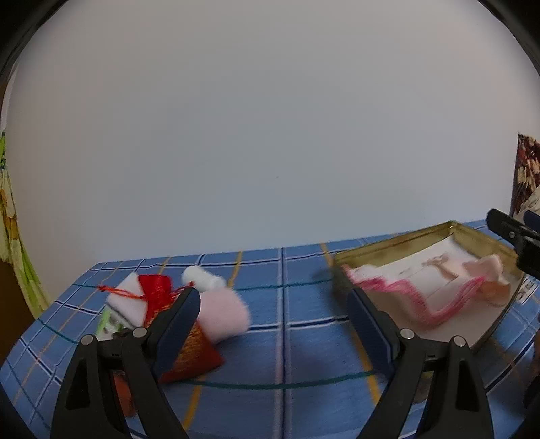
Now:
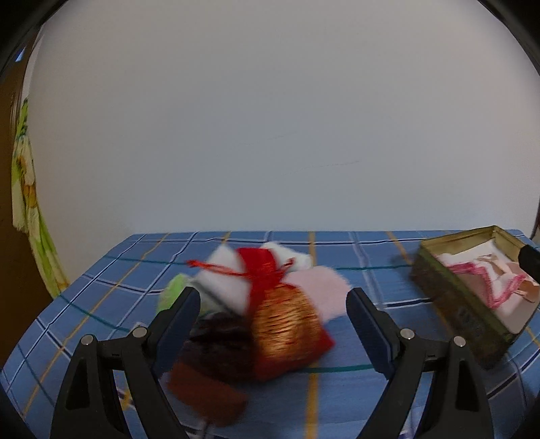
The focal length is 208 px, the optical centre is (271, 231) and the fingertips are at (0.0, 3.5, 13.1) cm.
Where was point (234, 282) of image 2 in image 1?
[134, 304]
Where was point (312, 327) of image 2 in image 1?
[192, 344]
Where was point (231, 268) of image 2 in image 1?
[131, 292]
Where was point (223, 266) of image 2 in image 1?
[126, 290]
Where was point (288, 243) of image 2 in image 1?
[216, 265]
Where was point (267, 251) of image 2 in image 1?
[163, 276]
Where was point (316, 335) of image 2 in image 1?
[195, 352]
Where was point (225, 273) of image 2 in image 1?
[128, 296]
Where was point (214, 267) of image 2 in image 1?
[119, 291]
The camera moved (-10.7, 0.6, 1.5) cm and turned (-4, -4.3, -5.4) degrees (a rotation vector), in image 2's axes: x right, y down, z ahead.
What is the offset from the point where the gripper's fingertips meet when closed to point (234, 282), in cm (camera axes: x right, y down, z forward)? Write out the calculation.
Same point in image 1: (134, 304)
Lens distortion: too large to triangulate
Estimated depth ≈ 18.2 cm
Right of the camera ≈ -3.4 cm
Down from the camera ≈ 4.6 cm
From the fingertips = (right, down, depth) - fingertips = (-3.4, 4.6, 18.2) - (0.0, 3.5, 13.1) = (-3.4, 1.1, 5.1) cm
Between the fingers? no
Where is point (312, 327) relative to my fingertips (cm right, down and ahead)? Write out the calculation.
Same point in image 1: (192, 344)
Lens distortion: too large to triangulate
Estimated depth ≈ 16.3 cm
Right of the camera ≈ 3.5 cm
Down from the camera ≈ 8.2 cm
From the fingertips = (right, down, depth) - fingertips = (3.5, 8.2, 16.3) - (0.0, 3.5, 13.1) = (3.5, 4.7, 3.2) cm
Between the fingers? no
